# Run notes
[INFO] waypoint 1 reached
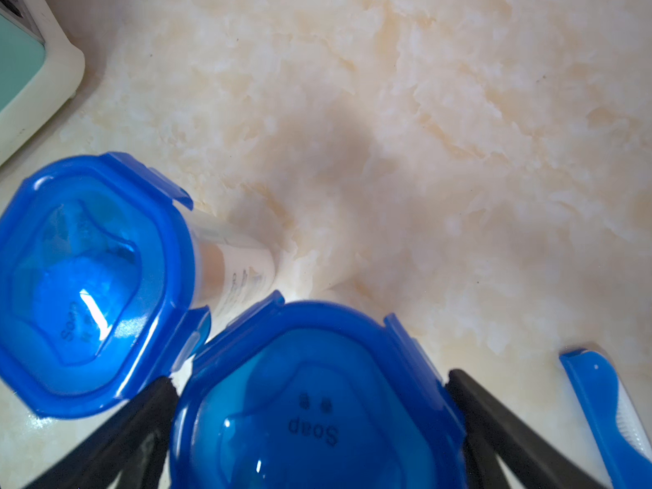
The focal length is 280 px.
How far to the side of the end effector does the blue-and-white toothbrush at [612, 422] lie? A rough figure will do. 20 centimetres right
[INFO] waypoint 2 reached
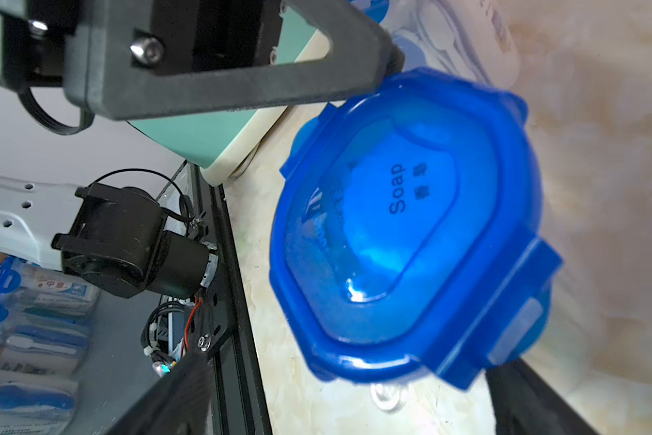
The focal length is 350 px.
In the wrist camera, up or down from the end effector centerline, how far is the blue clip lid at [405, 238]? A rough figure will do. 3 centimetres up
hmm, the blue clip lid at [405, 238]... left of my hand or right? Right
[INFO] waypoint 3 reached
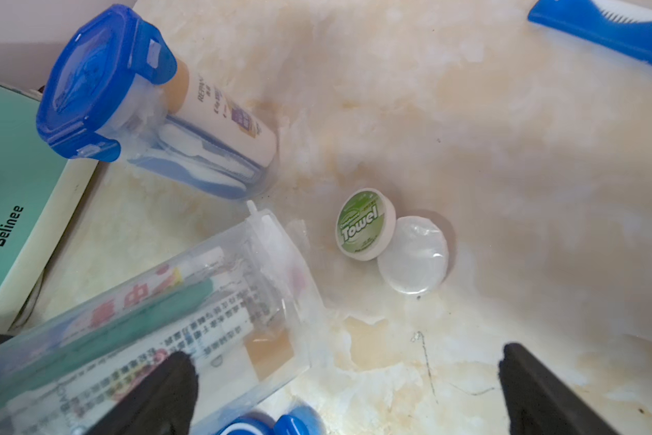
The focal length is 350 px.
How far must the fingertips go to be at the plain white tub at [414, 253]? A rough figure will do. 13 centimetres
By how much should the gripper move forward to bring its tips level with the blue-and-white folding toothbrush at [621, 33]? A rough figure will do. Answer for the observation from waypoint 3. 16 centimetres
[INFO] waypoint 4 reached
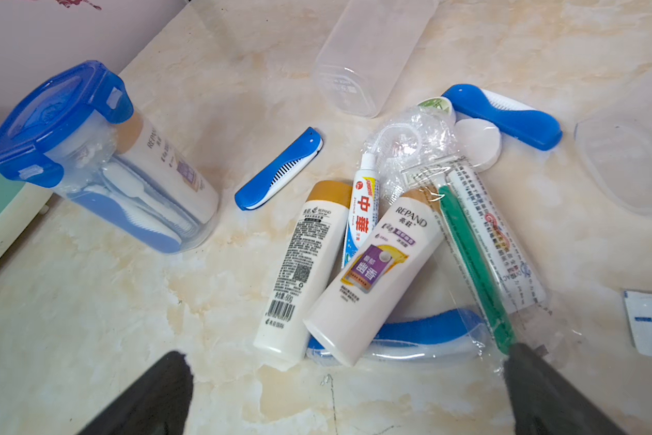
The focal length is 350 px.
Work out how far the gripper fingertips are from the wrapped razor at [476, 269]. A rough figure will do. 13 centimetres
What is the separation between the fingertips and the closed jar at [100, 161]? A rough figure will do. 22 centimetres
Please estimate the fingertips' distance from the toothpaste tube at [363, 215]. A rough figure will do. 16 centimetres
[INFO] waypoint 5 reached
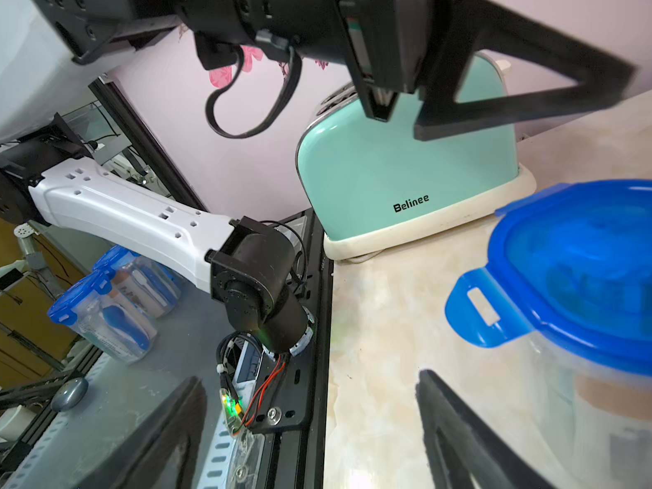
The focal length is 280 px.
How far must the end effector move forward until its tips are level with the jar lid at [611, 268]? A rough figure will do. 3 centimetres
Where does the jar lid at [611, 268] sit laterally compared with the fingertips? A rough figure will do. 12 centimetres right
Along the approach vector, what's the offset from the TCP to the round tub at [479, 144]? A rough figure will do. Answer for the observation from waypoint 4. 18 centimetres
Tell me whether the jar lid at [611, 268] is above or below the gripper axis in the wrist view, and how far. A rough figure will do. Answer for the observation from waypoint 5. 3 centimetres up
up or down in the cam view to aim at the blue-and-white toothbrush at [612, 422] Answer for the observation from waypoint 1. Down
